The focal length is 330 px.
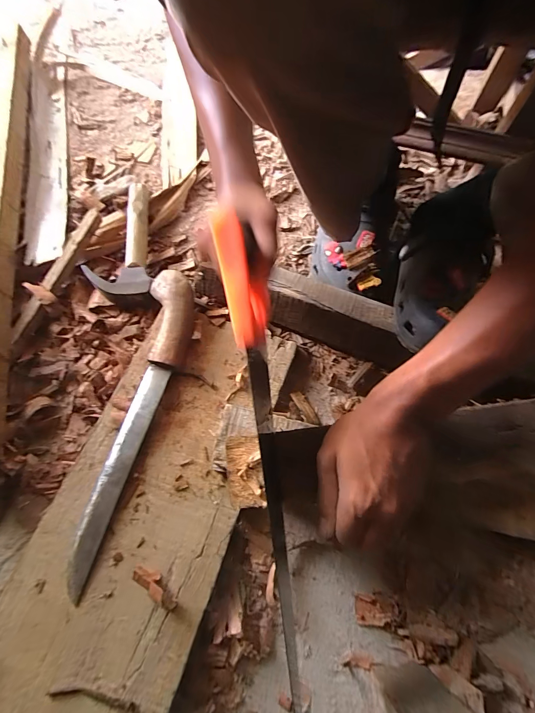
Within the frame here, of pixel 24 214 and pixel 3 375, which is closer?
pixel 3 375

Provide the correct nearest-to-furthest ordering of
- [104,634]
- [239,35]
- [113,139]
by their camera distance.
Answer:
1. [239,35]
2. [104,634]
3. [113,139]

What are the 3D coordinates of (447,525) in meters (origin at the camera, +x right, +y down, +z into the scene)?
(0.200, 0.187, 0.368)

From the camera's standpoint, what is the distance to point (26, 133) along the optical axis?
613mm

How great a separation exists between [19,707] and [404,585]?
367mm

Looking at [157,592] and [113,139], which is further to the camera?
[113,139]

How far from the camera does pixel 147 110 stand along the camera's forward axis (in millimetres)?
675

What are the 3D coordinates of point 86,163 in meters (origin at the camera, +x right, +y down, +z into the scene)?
(-0.329, -0.351, 0.605)

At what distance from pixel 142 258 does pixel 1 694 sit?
47.9 cm

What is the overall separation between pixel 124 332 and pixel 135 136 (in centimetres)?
44.8

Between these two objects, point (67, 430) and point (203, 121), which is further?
point (67, 430)

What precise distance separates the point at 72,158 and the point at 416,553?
0.825 meters

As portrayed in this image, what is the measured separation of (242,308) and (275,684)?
36.3 cm

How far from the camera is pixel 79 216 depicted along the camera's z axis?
55.2cm

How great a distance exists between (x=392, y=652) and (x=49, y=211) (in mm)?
762

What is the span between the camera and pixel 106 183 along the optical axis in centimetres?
58.1

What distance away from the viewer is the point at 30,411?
0.412 metres

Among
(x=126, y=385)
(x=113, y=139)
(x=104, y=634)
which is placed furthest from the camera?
(x=113, y=139)

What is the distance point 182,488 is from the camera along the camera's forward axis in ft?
1.183

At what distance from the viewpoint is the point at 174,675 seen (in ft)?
0.987

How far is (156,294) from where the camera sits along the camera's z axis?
0.431m

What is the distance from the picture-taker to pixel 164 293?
0.423 metres

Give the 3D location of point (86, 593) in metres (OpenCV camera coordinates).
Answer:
(-0.174, 0.228, 0.319)
